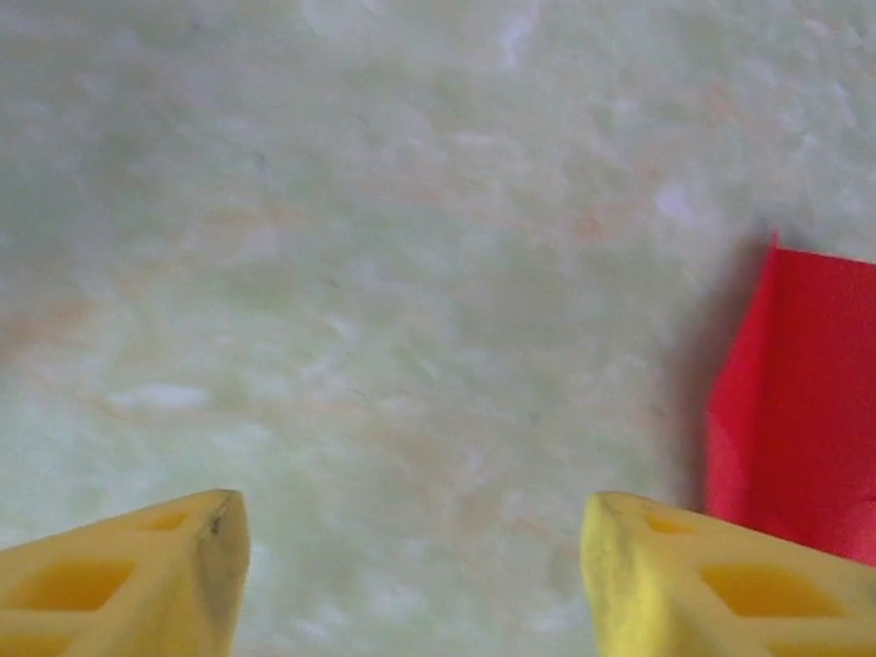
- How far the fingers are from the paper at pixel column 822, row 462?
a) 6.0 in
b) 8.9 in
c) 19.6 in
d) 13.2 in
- b) 8.9 in
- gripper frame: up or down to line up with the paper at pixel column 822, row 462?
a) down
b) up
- a) down
